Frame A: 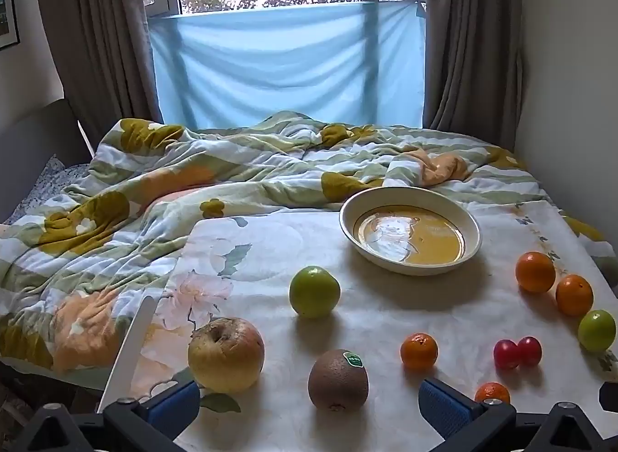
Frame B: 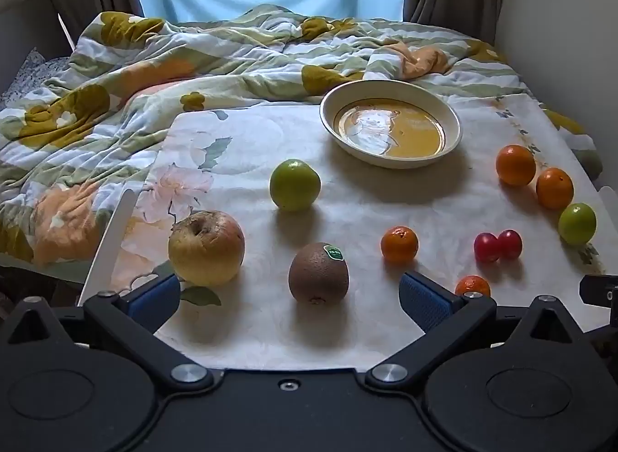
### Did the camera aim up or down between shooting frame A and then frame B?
down

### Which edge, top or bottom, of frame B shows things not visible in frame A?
bottom

